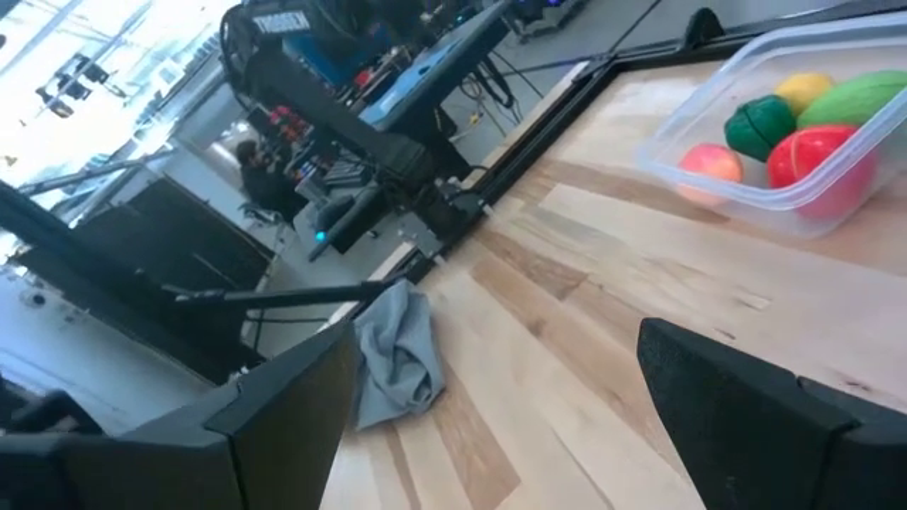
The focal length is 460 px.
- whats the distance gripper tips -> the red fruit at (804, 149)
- 31.5 cm
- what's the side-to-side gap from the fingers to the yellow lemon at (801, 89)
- Right 27.0 cm
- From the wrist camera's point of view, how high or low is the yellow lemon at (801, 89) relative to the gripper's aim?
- Up 5.3 cm
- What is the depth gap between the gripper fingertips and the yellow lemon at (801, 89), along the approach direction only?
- 29.8 cm
